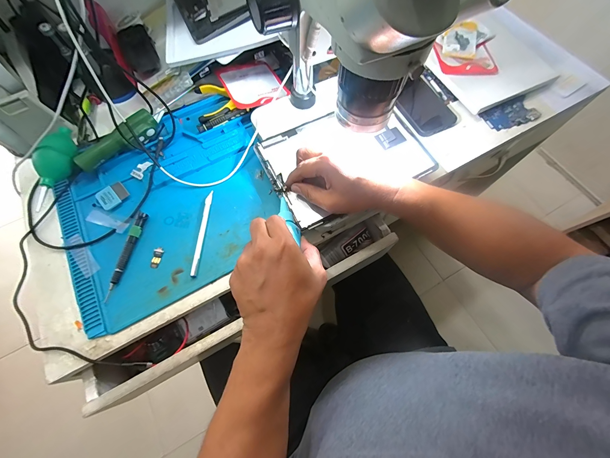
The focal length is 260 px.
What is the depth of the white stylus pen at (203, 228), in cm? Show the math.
Edge pixels: (210, 191), (192, 278)
Real size across the line of sight ~ 13.2 cm
Size in the image = sqrt((210 - 192)**2 + (278 - 191)**2) = 89 px
Depth = focal length * real size / size in the image = 260 * 13.2 / 89 = 38.6 cm
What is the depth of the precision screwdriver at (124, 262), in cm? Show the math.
Edge pixels: (143, 212), (105, 301)
Real size across the line of sight ~ 14.0 cm
Size in the image = sqrt((143 - 105)**2 + (301 - 212)**2) = 97 px
Depth = focal length * real size / size in the image = 260 * 14.0 / 97 = 37.5 cm
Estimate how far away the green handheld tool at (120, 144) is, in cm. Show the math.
Edge pixels: (77, 165), (153, 117)
Real size across the line of sight ~ 15.1 cm
Size in the image = sqrt((153 - 77)**2 + (165 - 117)**2) = 90 px
Depth = focal length * real size / size in the image = 260 * 15.1 / 90 = 43.6 cm
